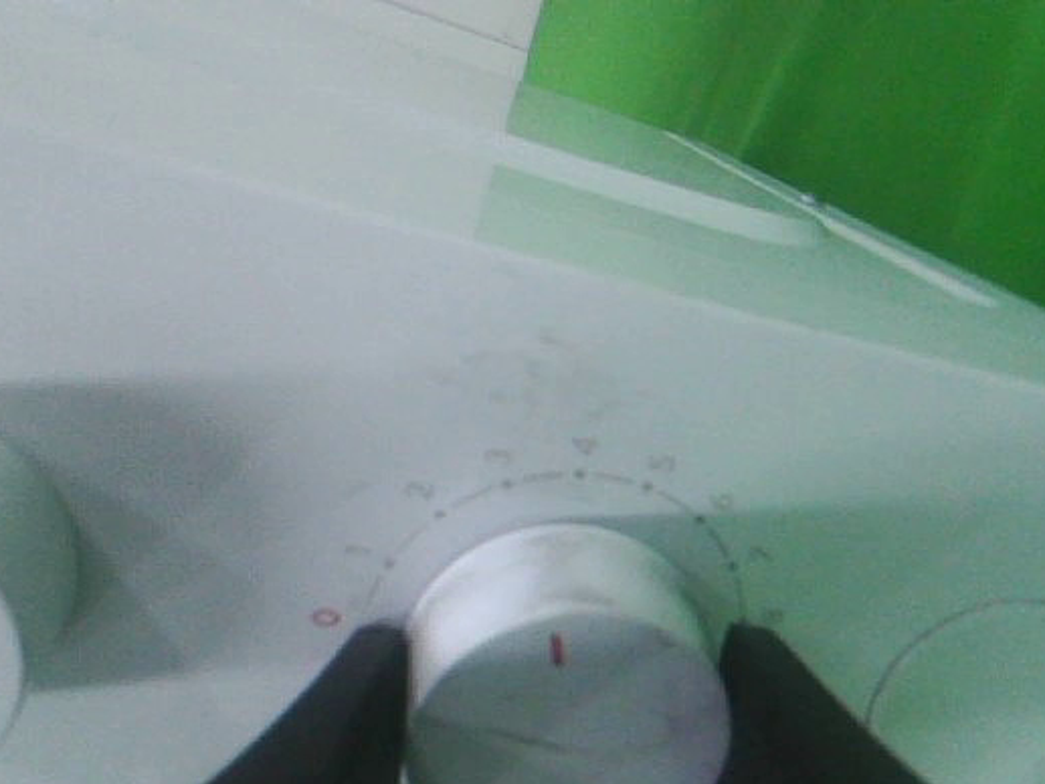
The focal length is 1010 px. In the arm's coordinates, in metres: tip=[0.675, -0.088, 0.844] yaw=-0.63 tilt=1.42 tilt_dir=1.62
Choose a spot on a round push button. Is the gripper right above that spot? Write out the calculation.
Round push button: at (1001, 698)
Spot straight below the gripper: (971, 740)
Error right in the image ≈ 0.001 m
Error up in the image ≈ 0.006 m
Image right, in the arm's axes = (cos(yaw), sin(yaw)) = (cos(-0.63), sin(-0.63)) = (0.808, -0.589)
Image up, in the arm's axes = (-sin(yaw), cos(yaw)) = (0.589, 0.808)
Move = error right * image right + error up * image up = 0.001 * (0.808, -0.589) + 0.006 * (0.589, 0.808) = (0.004, 0.004) m
New position = tip + move = (0.675, -0.088) + (0.004, 0.004) = (0.679, -0.084) m
Length of the move = sqrt(0.004^2 + 0.004^2) = 0.006 m
Lined up (within 0.02 m)? 0.006 < 0.02, so yes
